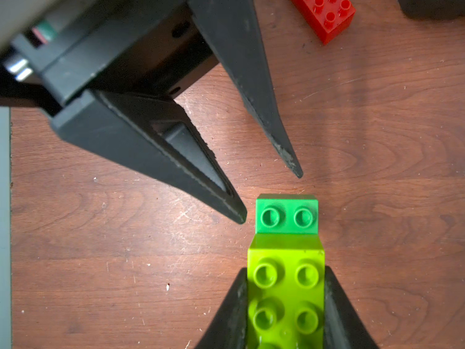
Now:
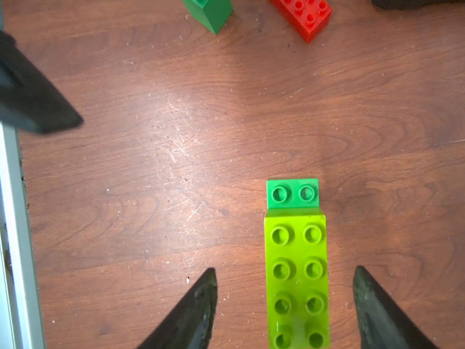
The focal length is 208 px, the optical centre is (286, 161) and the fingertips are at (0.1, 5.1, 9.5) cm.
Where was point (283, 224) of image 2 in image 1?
[271, 259]
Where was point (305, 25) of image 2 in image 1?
[324, 24]
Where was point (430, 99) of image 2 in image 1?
[456, 121]
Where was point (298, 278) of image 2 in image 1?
[287, 328]
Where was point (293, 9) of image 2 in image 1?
[312, 5]
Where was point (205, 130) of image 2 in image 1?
[204, 127]
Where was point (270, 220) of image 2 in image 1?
[256, 252]
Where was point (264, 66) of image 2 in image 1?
[274, 65]
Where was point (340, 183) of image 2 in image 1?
[345, 202]
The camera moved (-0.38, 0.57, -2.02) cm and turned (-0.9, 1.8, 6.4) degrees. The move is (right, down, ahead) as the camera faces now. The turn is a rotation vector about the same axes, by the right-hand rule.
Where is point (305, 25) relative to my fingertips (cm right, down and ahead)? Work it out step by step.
In image 1: (324, 24)
Lens distortion: small
Without the rotation = (324, 24) rotated by (0.9, -1.8, -6.4) degrees = (302, 17)
Parallax in y = 17 - 25 = -8 px, too small to triangulate
Estimated depth ≈ 20.4 cm
Right of the camera ≈ 1.8 cm
Down from the camera ≈ -12.4 cm
Offset = (right, down, depth) - fingertips = (1.8, -12.4, 20.4) - (0.1, 5.1, 9.5) = (1.7, -17.5, 10.9) cm
Between the fingers? no
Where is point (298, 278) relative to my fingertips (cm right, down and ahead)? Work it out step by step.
In image 1: (287, 328)
Lens distortion: small
Without the rotation = (287, 328) rotated by (0.9, -1.8, -6.4) degrees = (299, 322)
Parallax in y = 322 - 278 = 44 px
Pixels from centre = 322 - 161 = 161 px
Depth = (focal length · move down - pixels from centre · move ahead) / parallax = (208 · 0.57 - 161 · (-2.02)) / 44 = (118.56 - (-325.22)) / 44 = 443.78 / 44 = 10.1 cm
Right of the camera ≈ 0.6 cm
Down from the camera ≈ 5.3 cm
Offset = (right, down, depth) - fingertips = (0.6, 5.3, 10.1) - (0.1, 5.1, 9.5) = (0.5, 0.2, 0.6) cm
Between the fingers? yes
